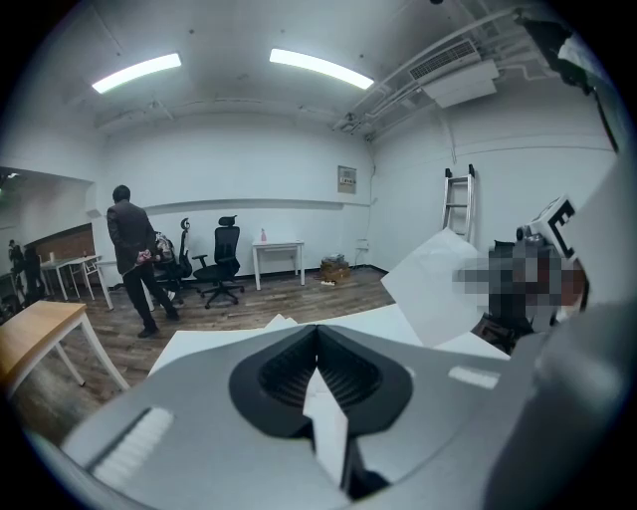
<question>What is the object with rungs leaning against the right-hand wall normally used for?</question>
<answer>Climbing to reach high places</answer>
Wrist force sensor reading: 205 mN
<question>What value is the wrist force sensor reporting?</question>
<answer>205 mN</answer>
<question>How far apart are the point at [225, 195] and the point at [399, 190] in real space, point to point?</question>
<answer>around 2.71 metres</answer>
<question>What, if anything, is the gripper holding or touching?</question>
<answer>It seems to be holding a thin, white, pointed piece of something like paper between its dark jaws.</answer>
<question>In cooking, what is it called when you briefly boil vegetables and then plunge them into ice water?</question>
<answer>Blanching</answer>
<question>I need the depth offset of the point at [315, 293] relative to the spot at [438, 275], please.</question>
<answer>around 1.83 metres</answer>
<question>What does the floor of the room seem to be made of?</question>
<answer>Wood or wood-look planks</answer>
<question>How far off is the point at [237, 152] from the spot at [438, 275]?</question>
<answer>around 2.61 metres</answer>
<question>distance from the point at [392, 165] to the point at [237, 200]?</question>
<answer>around 2.60 metres</answer>
